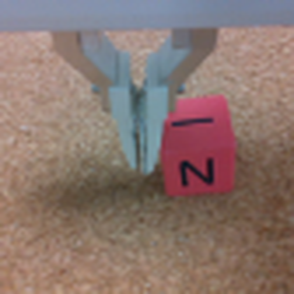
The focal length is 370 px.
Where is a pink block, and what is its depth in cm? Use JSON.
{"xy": [194, 148], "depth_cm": 16.5}
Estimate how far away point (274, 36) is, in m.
0.26
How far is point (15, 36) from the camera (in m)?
0.31
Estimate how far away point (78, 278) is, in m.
0.17
